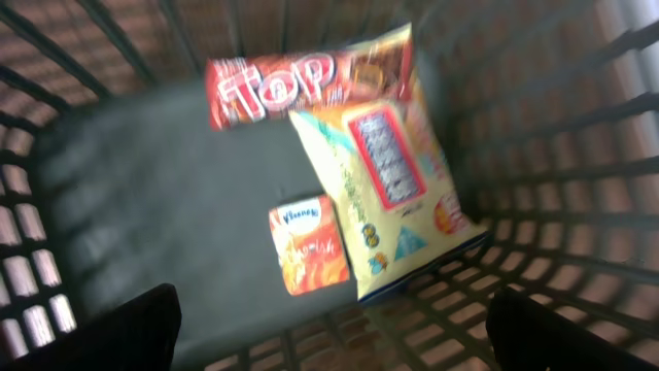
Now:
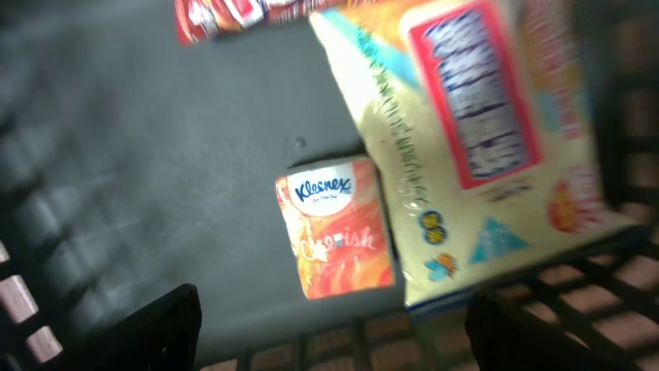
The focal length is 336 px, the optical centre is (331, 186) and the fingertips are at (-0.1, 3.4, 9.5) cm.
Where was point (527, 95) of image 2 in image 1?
[413, 155]
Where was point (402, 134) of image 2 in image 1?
[347, 179]
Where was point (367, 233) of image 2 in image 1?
[330, 243]
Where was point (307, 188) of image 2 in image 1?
[290, 215]
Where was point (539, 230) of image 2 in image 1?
[432, 233]
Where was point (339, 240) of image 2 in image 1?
[312, 248]
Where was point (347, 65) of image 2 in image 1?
[313, 141]
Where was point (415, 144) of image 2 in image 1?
[355, 184]
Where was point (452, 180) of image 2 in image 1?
[379, 204]
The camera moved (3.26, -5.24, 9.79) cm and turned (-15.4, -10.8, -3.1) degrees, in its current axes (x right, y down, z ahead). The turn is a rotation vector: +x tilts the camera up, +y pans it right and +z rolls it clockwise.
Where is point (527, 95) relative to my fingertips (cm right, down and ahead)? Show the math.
Match in image 1: (413, 155)
Lens distortion: small, but there's too little parallax to triangulate reliably
Estimated depth ~ 16.5 cm
Right of the camera ~ 9.8 cm
Down from the camera ~ -4.5 cm
Offset = (right, down, depth) - fingertips = (9.8, -4.5, 16.5) - (-0.1, 3.4, 9.5) = (9.9, -7.9, 7.0) cm
Would the fingertips close on that exact spot? no
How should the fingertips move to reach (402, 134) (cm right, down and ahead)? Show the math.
Match in image 1: (347, 179)
Lens distortion: small
With the camera's turn undone = (347, 179) rotated by (15.4, 10.8, 3.1) degrees = (417, 87)
Shift in y = 87 - 134 = -47 px
Pixels from centre = 87 - 186 = -99 px
Depth = (focal length * move down - pixels from centre * move ahead) / shift = (336 * (-5.24) - (-99) * 9.79) / (-47) = (-1760.64 - (-969.21)) / (-47) = -791.43 / (-47) = 16.8 cm
Right of the camera = (x - centre x) * depth / focal length = (402 - 331) * 16.8 / 336 = 3.5 cm
Down from the camera = (y - centre y) * depth / focal length = (134 - 186) * 16.8 / 336 = -2.6 cm
Offset = (right, down, depth) - fingertips = (3.5, -2.6, 16.8) - (-0.1, 3.4, 9.5) = (3.6, -6.0, 7.3) cm
Would the fingertips close on that exact spot? no
